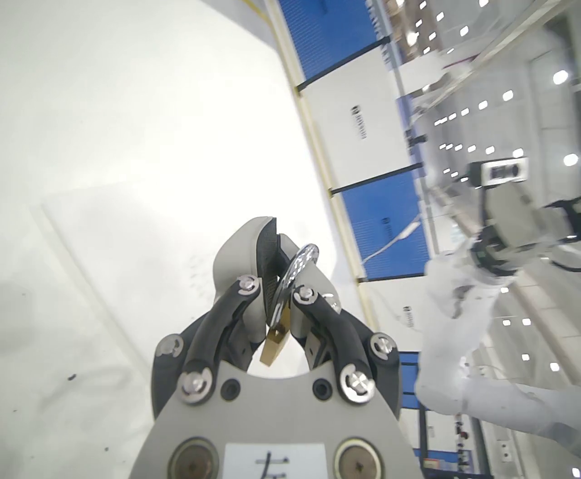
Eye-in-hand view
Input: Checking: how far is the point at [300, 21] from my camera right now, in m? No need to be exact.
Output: 2.39 m.
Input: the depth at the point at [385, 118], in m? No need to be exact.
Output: 2.50 m.
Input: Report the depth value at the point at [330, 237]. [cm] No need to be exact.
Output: 65 cm.
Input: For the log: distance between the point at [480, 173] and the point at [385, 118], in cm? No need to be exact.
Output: 276 cm.
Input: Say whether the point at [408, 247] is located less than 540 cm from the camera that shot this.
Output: Yes.
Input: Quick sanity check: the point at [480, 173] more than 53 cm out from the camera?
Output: No.
